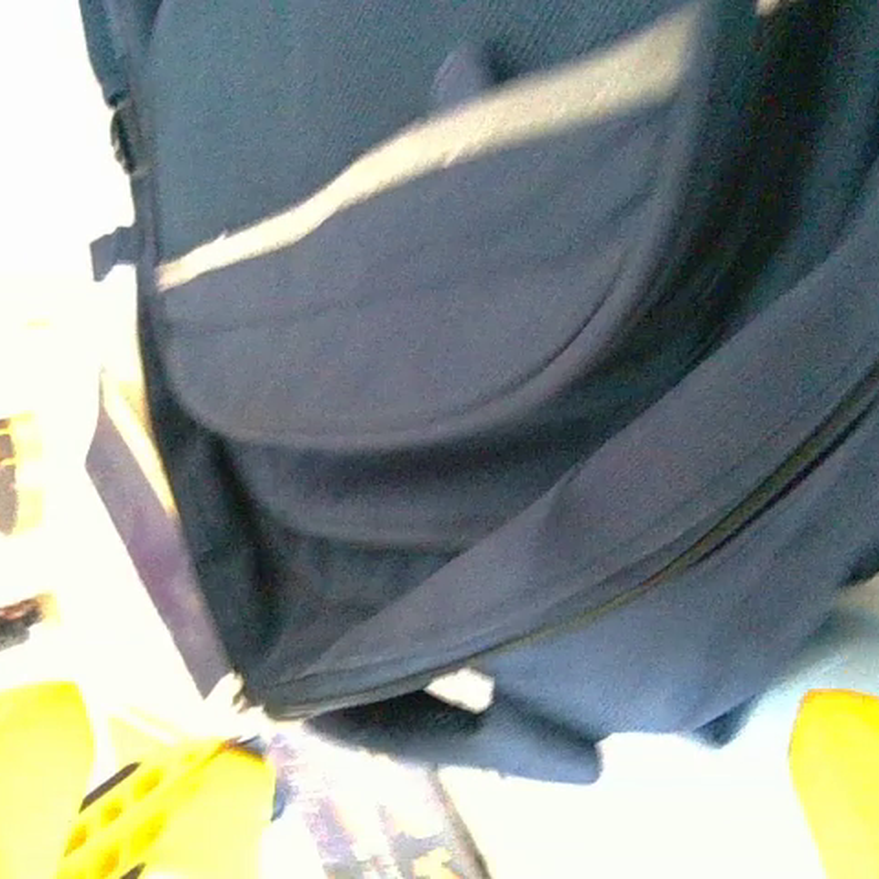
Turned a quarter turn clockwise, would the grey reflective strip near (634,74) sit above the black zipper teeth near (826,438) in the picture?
yes

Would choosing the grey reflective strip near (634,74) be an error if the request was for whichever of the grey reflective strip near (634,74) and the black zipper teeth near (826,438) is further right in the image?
yes

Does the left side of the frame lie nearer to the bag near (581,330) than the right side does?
no

